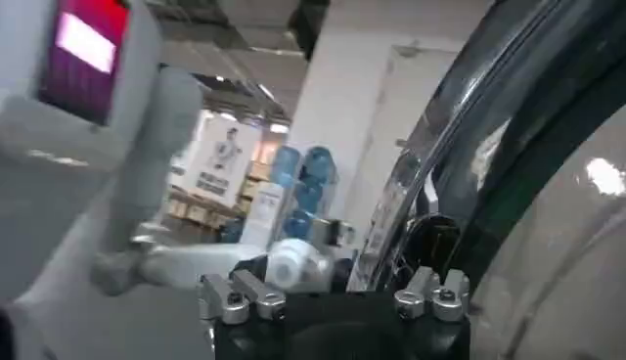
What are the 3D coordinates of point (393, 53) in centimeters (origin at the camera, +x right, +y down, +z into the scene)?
(57.6, -99.7, 242.0)

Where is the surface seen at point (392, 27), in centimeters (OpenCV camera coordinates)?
(57.7, -120.5, 245.1)

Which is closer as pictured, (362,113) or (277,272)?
(277,272)

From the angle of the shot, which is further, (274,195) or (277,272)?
(274,195)

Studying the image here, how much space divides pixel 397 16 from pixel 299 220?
1712 mm

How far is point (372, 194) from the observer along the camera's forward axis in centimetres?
231.4

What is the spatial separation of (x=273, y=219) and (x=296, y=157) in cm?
51.6

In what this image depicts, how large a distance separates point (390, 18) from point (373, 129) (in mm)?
889

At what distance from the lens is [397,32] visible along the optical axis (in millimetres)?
2429

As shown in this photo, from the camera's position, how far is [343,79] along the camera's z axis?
2.531m

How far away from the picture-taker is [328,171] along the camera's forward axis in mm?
2354

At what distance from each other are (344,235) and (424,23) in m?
2.349

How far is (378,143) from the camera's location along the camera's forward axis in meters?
2.357

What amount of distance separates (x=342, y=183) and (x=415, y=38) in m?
1.191

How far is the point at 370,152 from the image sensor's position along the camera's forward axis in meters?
2.366

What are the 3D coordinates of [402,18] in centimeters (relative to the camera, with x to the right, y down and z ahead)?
(64.8, -127.2, 243.6)

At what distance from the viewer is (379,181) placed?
231.3 cm

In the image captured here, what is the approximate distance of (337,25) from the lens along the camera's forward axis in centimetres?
262.3

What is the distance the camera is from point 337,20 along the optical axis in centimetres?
263.1

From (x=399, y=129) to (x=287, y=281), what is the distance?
2.002 meters
